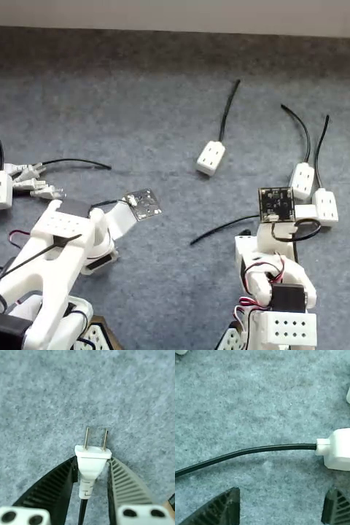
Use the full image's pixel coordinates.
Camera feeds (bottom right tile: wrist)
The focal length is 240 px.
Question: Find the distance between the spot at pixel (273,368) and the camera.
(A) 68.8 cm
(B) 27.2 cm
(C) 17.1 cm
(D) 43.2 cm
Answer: C

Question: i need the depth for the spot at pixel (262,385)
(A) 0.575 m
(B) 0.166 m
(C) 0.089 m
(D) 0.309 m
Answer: B

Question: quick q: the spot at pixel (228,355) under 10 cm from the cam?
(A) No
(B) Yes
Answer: A

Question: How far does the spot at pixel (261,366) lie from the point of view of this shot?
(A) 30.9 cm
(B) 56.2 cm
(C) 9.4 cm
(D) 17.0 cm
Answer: D

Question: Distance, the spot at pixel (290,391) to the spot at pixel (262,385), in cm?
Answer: 2.0 cm

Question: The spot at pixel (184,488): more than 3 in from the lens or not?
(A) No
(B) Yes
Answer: B

